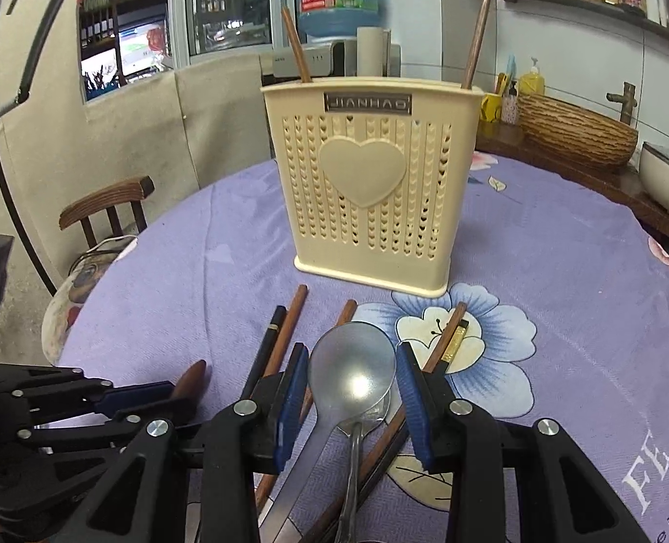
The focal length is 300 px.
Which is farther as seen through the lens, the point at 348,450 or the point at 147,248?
the point at 147,248

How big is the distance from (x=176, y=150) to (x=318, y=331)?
895 mm

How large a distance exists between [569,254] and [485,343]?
0.571ft

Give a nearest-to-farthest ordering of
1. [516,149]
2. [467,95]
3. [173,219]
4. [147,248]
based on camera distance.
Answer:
[467,95] → [147,248] → [173,219] → [516,149]

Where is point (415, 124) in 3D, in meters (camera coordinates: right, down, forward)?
(0.045, -0.084, 0.152)

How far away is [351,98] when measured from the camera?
154 mm

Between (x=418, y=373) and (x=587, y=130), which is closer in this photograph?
(x=418, y=373)

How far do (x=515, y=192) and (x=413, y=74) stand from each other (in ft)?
2.157

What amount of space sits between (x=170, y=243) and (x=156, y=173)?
67.6cm

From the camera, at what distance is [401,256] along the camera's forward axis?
0.218m

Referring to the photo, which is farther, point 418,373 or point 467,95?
point 467,95

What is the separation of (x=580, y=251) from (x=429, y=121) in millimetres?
252

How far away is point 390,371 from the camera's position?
0.118 m

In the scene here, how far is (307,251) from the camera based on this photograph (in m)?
0.253

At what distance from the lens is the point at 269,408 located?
81mm

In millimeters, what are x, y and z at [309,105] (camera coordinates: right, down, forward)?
(-16, -103, 166)

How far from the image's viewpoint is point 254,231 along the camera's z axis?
321 millimetres

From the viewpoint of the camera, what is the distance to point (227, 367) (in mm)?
189

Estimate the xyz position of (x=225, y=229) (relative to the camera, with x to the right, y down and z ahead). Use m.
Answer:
(-0.126, -0.049, 0.331)

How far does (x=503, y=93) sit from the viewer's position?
32.97 inches

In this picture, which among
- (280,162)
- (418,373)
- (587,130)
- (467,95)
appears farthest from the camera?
(587,130)

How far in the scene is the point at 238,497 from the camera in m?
0.047

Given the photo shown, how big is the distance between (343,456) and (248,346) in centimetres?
10.2
